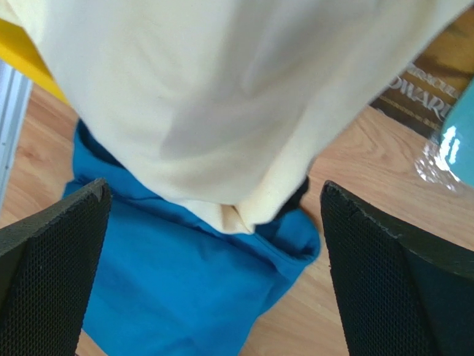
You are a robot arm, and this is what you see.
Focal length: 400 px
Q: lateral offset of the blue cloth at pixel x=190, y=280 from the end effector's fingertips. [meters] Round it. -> 0.02 m left.
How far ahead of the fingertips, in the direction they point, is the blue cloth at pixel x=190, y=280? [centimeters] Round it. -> 4 cm.
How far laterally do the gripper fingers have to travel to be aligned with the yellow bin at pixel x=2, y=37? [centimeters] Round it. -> 16 cm left.
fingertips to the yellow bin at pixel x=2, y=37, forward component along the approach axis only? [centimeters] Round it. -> 16 cm.
